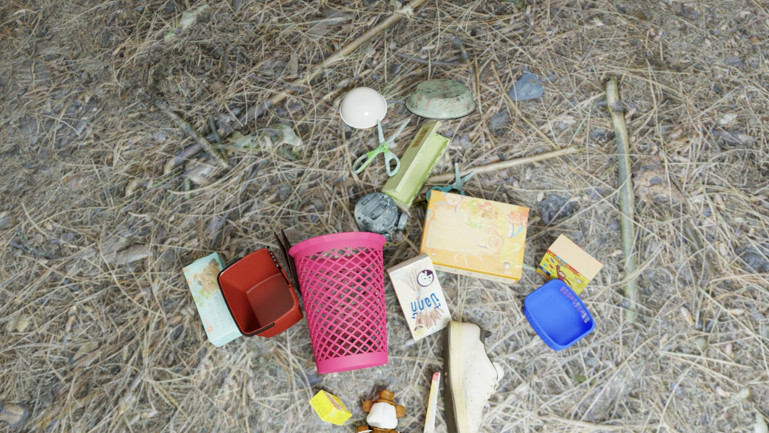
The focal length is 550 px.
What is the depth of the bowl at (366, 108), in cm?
126.1
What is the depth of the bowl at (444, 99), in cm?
120.9
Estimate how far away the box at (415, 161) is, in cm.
118.2
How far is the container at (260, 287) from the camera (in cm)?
100.8
